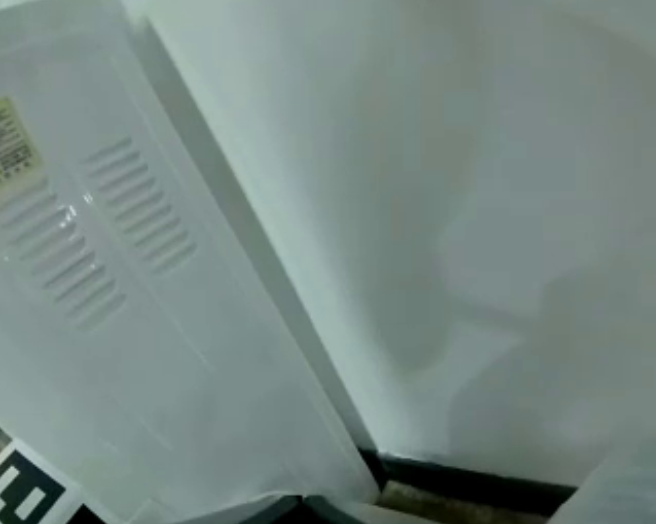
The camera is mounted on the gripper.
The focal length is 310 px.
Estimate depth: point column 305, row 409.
Roughly 35.5 centimeters from the viewpoint.
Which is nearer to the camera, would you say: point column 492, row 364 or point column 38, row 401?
That would be point column 38, row 401.
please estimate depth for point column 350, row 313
It's about 33.9 centimeters away.
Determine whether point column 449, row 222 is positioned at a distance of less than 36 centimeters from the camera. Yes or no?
Yes.
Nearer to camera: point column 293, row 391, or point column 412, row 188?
Pretty sure it's point column 412, row 188.
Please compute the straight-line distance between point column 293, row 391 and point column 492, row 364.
About 22.5 centimeters, straight-line.
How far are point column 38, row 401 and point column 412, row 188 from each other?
Close to 33.1 centimeters.
